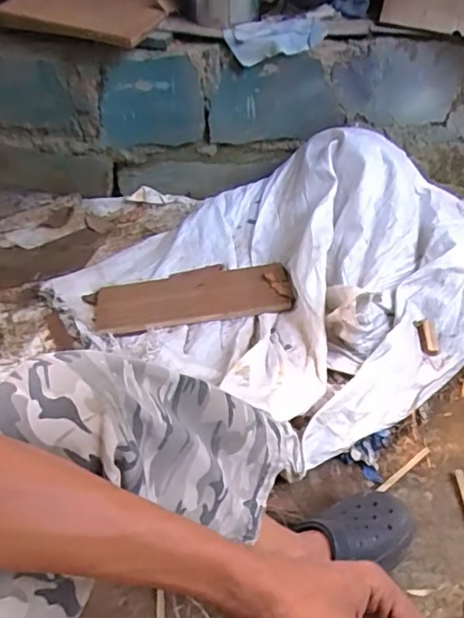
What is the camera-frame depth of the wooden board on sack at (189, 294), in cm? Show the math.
Edges: (93, 313), (292, 284)
Physical size across the view ≈ 41.8 cm
Size in the image = √((292 − 93)² + (313 − 284)²) = 201 px
Focal length ≈ 550 px
Depth = focal length × physical size / size in the image = 550 × 41.8 / 201 = 114.4 cm
